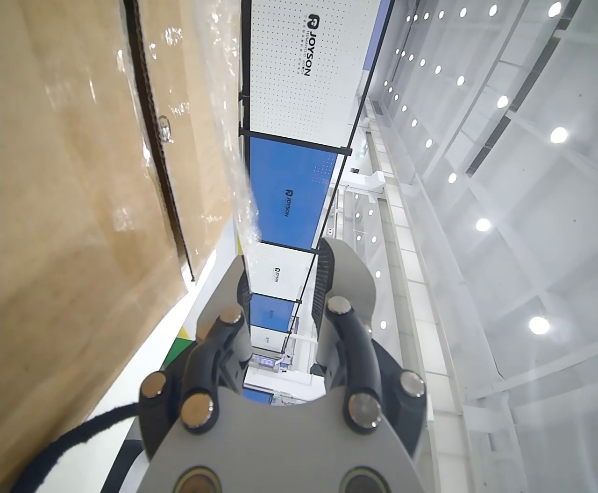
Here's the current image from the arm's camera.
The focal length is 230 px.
range to pixel (284,281) = 3.86 m
depth offset pixel (282,299) relative to pixel (281,99) = 2.19 m
closer to viewer pixel (167,77) vs pixel (270,101) = pixel (167,77)
distance camera to pixel (340,331) = 0.08 m
depth reading for pixel (321,135) = 2.14 m
pixel (321,135) to pixel (270,101) straight line = 0.57 m
